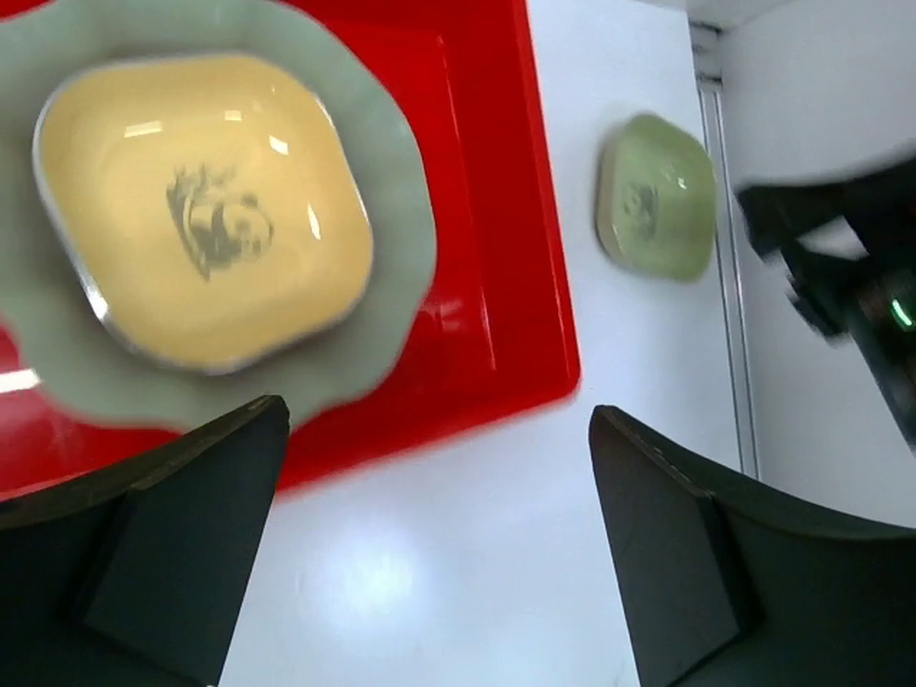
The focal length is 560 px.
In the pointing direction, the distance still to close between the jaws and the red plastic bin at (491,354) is 0.187 m.
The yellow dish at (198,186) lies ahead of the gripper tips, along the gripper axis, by 0.172 m.
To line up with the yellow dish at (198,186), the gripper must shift left.
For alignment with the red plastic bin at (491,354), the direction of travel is right.
